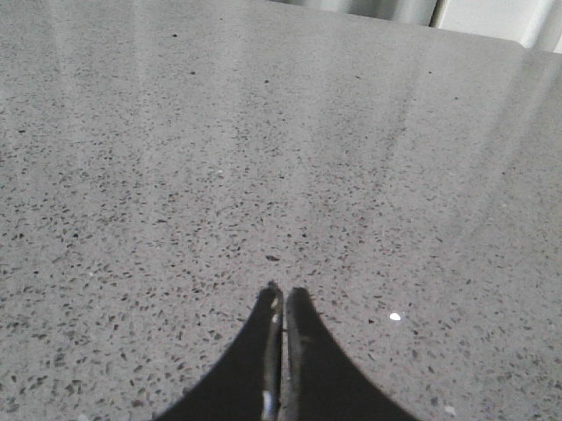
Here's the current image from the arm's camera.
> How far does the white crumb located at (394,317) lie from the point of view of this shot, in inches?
~6.9 in
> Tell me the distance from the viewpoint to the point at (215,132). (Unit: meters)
~0.276 m
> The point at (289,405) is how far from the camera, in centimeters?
~9.9 cm
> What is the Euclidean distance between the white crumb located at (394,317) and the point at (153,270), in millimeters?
~100 mm
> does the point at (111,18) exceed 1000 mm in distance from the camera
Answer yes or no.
No
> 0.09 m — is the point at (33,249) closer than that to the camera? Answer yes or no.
No
